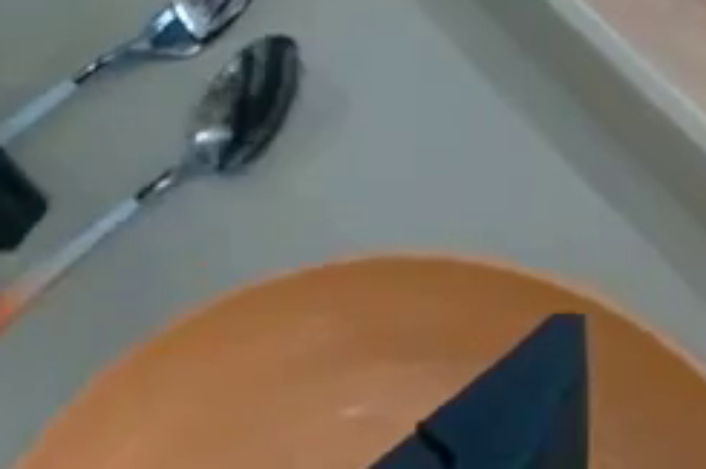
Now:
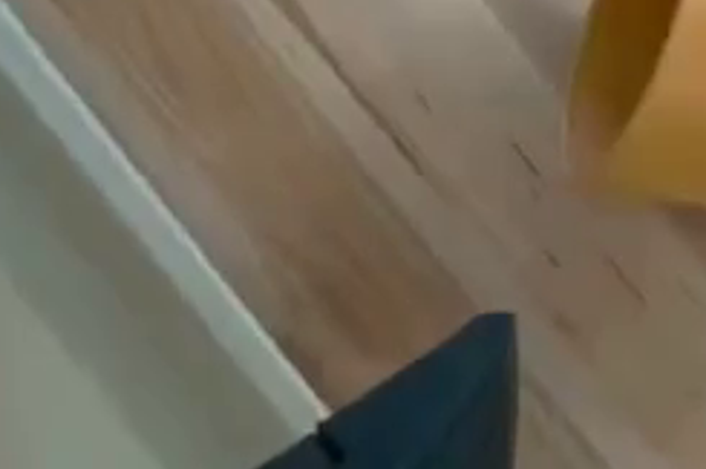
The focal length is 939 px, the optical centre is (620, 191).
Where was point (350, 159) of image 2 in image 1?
out of view
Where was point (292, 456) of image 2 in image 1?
on the gripper
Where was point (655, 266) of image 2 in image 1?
out of view
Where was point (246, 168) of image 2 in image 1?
out of view
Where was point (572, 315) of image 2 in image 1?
out of view
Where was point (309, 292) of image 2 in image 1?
out of view
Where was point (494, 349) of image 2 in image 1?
on the gripper
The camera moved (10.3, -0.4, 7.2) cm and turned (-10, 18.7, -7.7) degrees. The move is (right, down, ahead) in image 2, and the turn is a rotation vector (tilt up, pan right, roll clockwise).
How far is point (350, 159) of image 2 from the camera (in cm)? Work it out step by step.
In image 1: out of view, so can't triangulate
Estimated depth ≈ 25.2 cm
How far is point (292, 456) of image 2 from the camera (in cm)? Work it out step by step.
In image 1: it moves with the camera, so can't triangulate
Estimated depth ≈ 7.0 cm
